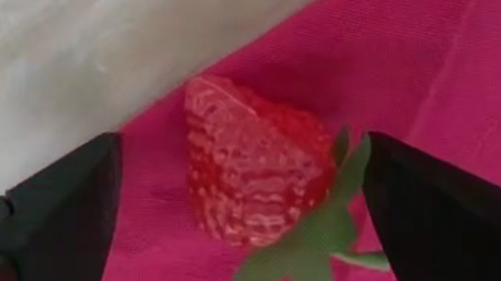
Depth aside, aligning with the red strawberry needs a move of 0.1 cm right and 1.0 cm up.
